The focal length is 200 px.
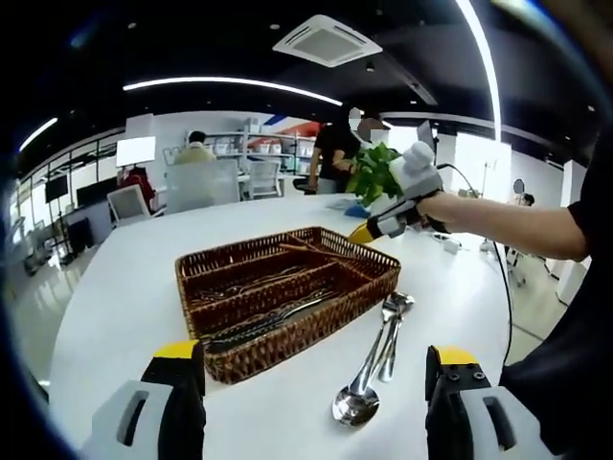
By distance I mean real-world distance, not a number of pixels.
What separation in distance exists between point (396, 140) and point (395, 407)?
5534 mm

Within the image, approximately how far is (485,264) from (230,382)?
719 millimetres

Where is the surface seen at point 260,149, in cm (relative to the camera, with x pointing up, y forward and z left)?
(216.9, 401.8, 128.4)

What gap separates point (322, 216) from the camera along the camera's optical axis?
2.799 ft

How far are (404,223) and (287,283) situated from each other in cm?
20.0

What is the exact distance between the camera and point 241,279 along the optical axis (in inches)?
13.07

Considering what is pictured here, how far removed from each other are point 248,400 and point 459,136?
5.606 metres

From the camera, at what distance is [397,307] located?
1.008 feet

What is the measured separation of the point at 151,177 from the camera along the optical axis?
298.9 centimetres

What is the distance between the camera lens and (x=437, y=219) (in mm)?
264

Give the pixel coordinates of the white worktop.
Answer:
(115, 298)

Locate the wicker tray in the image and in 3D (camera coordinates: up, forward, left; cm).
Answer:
(316, 326), at (-9.6, 22.9, 0.1)

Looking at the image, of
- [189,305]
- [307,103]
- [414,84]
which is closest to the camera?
[189,305]

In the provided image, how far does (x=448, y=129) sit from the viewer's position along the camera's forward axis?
3.587 meters

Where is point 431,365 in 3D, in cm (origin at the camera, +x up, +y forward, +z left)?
(-6.0, 7.7, -5.8)

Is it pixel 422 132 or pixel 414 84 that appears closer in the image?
pixel 422 132

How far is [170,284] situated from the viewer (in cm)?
31.6

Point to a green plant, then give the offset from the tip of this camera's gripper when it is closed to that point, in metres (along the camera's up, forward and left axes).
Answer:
(375, 172), offset (0.325, 0.578, -0.222)

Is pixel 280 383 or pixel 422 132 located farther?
pixel 422 132

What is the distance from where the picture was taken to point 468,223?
0.763ft
